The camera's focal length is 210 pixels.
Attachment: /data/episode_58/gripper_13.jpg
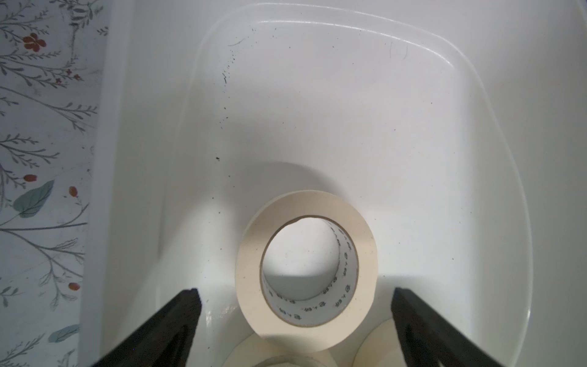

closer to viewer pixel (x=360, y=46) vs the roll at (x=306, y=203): the roll at (x=306, y=203)
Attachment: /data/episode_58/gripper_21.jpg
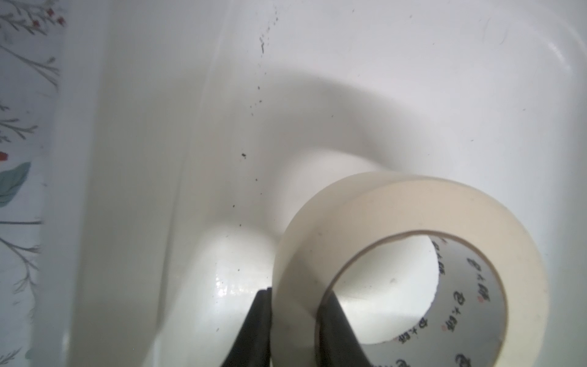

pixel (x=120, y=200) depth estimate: 0.13 m
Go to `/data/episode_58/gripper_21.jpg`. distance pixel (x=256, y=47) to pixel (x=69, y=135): 0.13 m
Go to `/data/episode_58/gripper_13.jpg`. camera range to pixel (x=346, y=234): 0.17 m
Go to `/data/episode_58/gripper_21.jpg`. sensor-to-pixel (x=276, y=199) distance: 0.15 m
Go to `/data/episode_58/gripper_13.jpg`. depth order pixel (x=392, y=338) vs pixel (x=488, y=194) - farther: pixel (x=488, y=194)
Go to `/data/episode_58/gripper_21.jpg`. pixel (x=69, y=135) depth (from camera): 0.13 m
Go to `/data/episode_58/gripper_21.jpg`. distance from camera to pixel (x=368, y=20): 0.15 m
